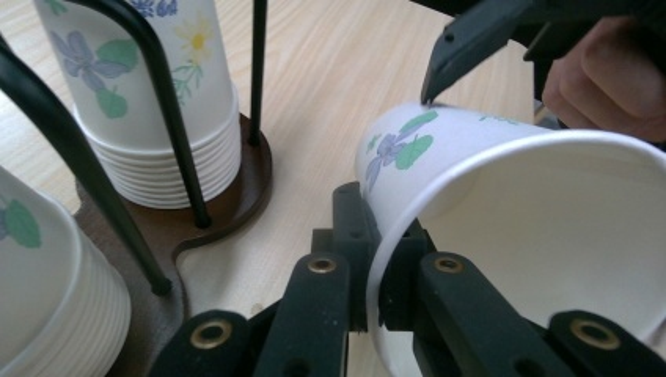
the cup rack at (228, 195) / the paper cup at (504, 228) distance = 14 centimeters
true distance the table at (330, 71) to the surface at (236, 220) = 17 centimeters
est. distance the surface at (596, 187) to the surface at (545, 212) = 3 centimeters
measured depth of the cup rack at (228, 195) = 19 centimeters
measured depth of the paper cup at (504, 228) = 15 centimeters
the table at (330, 71) depth estimate = 30 centimeters
distance from camera to the surface at (307, 135) = 25 centimeters
